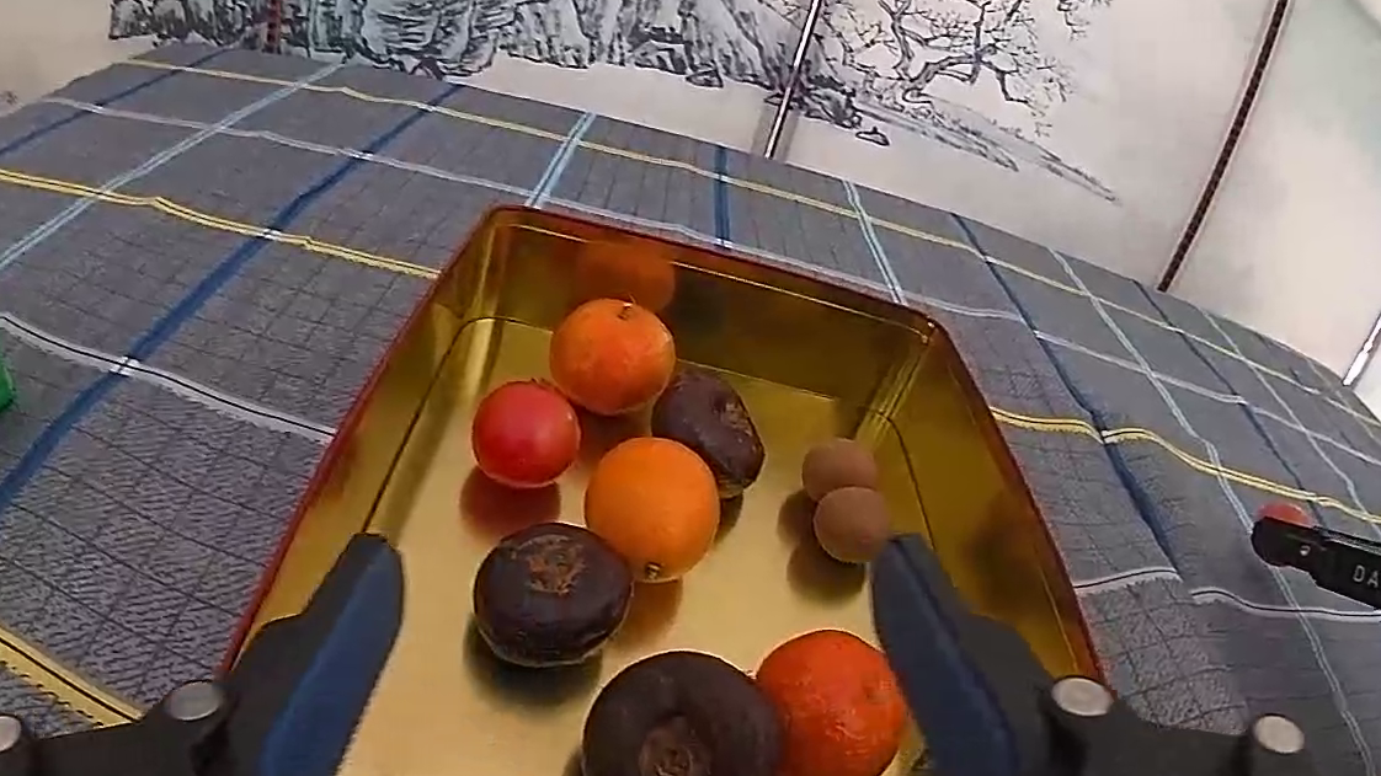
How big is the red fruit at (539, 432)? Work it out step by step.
Physical size ≈ 3.0 cm
Opposite edges: (471, 444), (578, 426)
Apparent size = √((578 − 471)² + (444 − 426)²) = 109 px
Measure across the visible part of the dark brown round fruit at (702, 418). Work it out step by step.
Physical size ≈ 3.8 cm
Opposite edges: (667, 386), (759, 470)
Apparent size = √((759 − 667)² + (470 − 386)²) = 125 px
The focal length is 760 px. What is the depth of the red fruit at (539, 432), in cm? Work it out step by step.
Depth = focal length × physical size / apparent size = 760 × 3.0 / 109 = 20.9 cm
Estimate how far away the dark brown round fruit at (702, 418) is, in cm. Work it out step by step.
Depth = focal length × physical size / apparent size = 760 × 3.8 / 125 = 23.1 cm
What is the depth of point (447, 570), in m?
0.19
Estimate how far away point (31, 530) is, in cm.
14.8
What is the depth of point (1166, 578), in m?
0.25
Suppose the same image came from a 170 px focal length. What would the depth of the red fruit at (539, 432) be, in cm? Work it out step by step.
Depth = focal length × physical size / apparent size = 170 × 3.0 / 109 = 4.7 cm
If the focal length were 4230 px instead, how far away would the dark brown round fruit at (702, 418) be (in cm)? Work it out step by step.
Depth = focal length × physical size / apparent size = 4230 × 3.8 / 125 = 128.6 cm
